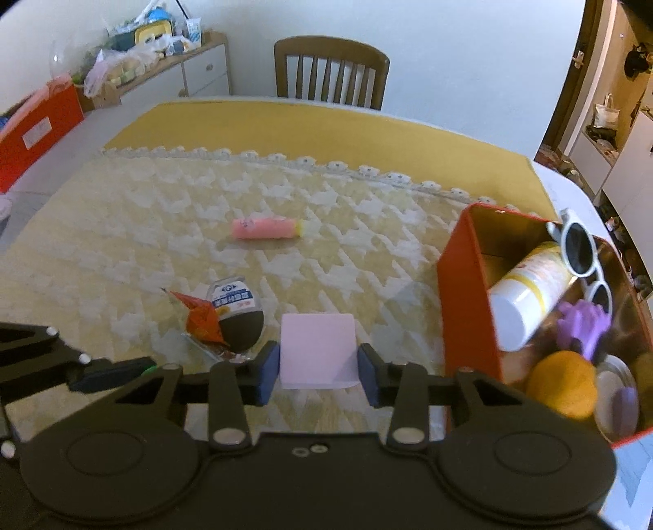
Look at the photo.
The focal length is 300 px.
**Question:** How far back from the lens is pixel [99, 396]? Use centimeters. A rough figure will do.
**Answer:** Approximately 16 cm.

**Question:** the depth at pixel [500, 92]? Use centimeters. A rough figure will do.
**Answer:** Pixel [500, 92] sits about 79 cm away.

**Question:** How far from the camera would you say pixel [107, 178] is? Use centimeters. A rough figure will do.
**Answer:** About 31 cm.

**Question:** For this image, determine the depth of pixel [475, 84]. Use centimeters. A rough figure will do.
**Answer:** Roughly 80 cm.

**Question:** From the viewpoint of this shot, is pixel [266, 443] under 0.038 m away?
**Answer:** No.

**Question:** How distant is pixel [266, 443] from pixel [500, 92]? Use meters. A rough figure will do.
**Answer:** Around 1.21 m, point to point.

